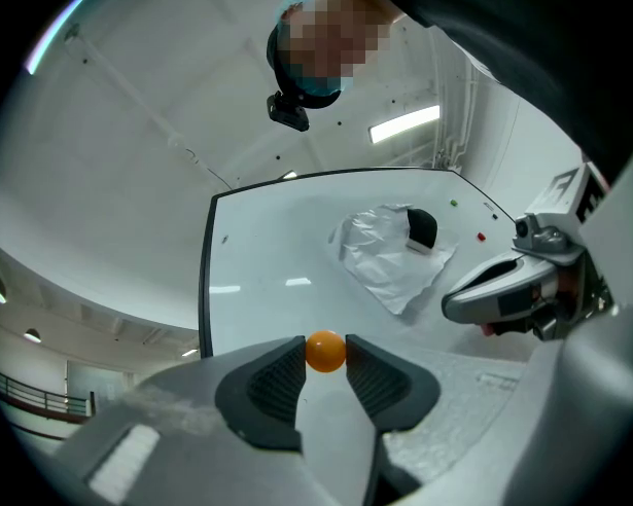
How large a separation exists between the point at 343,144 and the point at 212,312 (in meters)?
2.96

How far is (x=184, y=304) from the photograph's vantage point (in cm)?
237.3

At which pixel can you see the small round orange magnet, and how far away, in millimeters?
(325, 351), 98 millimeters

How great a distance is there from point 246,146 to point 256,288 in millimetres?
2500

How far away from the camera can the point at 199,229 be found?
7.716ft

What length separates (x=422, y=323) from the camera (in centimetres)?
20.3

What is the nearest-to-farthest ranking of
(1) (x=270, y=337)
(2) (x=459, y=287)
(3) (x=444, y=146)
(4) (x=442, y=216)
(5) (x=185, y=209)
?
1. (2) (x=459, y=287)
2. (1) (x=270, y=337)
3. (4) (x=442, y=216)
4. (5) (x=185, y=209)
5. (3) (x=444, y=146)

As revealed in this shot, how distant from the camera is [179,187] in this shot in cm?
172.7

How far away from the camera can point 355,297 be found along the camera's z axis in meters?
0.23

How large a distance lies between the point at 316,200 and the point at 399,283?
284 millimetres

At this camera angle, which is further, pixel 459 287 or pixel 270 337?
pixel 270 337

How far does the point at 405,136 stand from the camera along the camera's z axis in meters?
2.39

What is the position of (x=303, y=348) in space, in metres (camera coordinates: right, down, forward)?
(-0.009, 0.065, 0.096)

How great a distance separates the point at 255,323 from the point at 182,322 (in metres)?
3.37

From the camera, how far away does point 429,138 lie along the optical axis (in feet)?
8.07

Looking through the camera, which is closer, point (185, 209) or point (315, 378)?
point (315, 378)

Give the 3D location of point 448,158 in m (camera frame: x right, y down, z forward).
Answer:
(2.771, -2.002, 2.370)

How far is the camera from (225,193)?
0.43m
